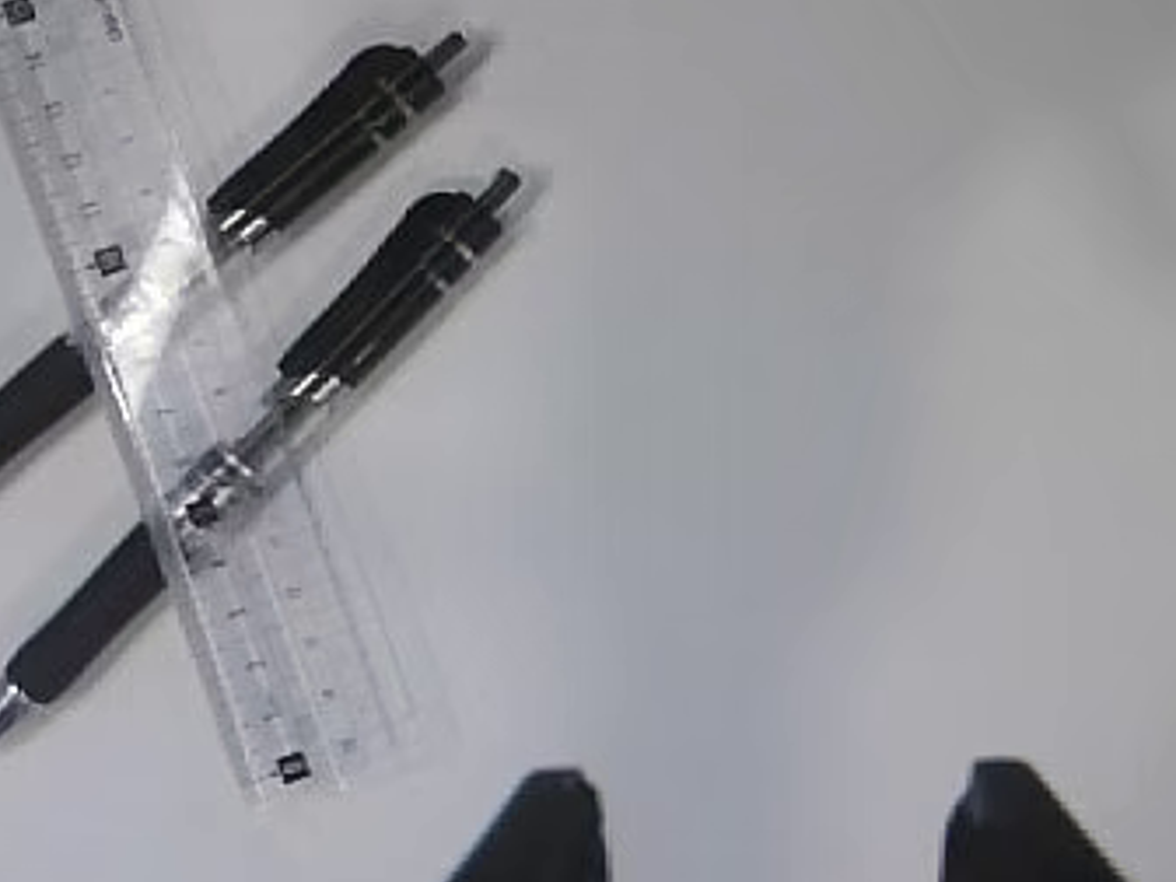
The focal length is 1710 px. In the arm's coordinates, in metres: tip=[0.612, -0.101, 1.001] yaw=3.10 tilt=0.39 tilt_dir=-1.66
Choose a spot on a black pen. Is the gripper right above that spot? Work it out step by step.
Black pen: at (432, 257)
Where the gripper would land: (724, 550)
Offset right in the picture ≈ -0.055 m
Offset up in the picture ≈ 0.057 m
Picture right, in the arm's axes = (cos(yaw), sin(yaw)) = (cos(3.10), sin(3.10)) = (-0.999, 0.042)
Picture up, in the arm's axes = (-sin(yaw), cos(yaw)) = (-0.042, -0.999)
Move = offset right × picture right + offset up × picture up = -0.055 × (-0.999, 0.042) + 0.057 × (-0.042, -0.999) = (0.053, -0.059) m
New position = tip + move = (0.612, -0.101) + (0.053, -0.059) = (0.665, -0.160) m
Distance to move = √(0.053² + (-0.059)²) = 0.079 m
Lined up (within 0.02 m)? 0.079 ≥ 0.02, so no
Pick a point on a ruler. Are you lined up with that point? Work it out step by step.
Ruler: at (292, 645)
Where the gripper would land: (724, 550)
Offset right in the picture ≈ -0.083 m
Offset up in the picture ≈ -0.017 m
Picture right, in the arm's axes = (cos(yaw), sin(yaw)) = (cos(3.10), sin(3.10)) = (-0.999, 0.042)
Picture up, in the arm's axes = (-sin(yaw), cos(yaw)) = (-0.042, -0.999)
Move = offset right × picture right + offset up × picture up = -0.083 × (-0.999, 0.042) + (-0.017) × (-0.042, -0.999) = (0.084, 0.013) m
New position = tip + move = (0.612, -0.101) + (0.084, 0.013) = (0.696, -0.088) m
Distance to move = √(0.084² + 0.013²) = 0.085 m
Lined up (within 0.02 m)? 0.085 ≥ 0.02, so no
